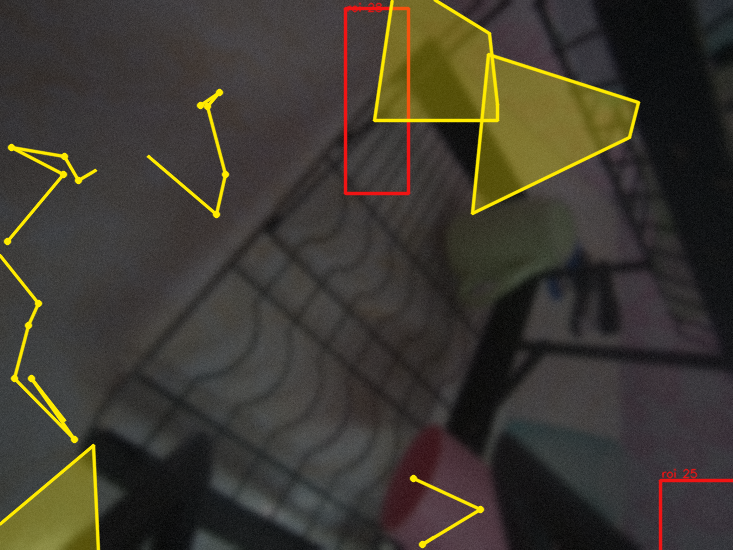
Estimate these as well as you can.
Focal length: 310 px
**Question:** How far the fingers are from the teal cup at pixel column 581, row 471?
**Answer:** The gap is 38.3 cm.

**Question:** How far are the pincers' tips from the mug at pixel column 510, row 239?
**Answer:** Close to 27.4 cm.

